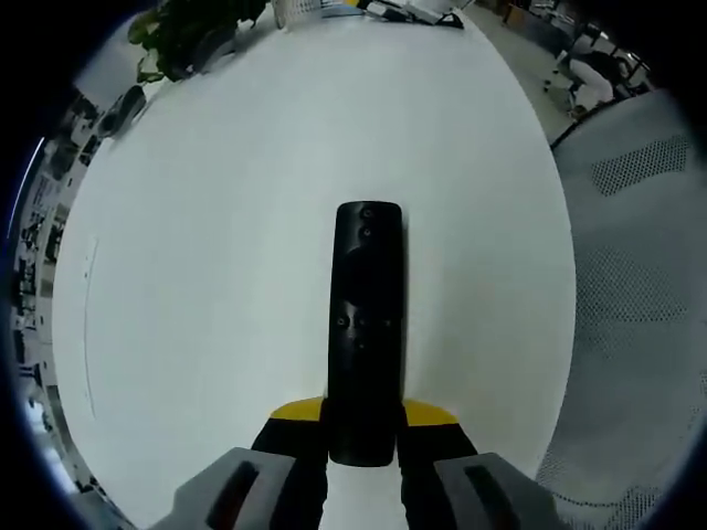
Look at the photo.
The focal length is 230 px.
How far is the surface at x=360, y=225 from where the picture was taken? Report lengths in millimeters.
About 112 mm.
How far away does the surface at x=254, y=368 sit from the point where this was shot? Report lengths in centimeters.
About 12.7 cm.
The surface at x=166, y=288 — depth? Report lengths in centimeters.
About 13.9 cm.
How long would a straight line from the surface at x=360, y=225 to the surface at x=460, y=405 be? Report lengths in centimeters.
About 11.7 cm.
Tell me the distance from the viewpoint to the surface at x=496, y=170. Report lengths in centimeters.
About 14.1 cm.
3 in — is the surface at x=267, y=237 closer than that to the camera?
No.
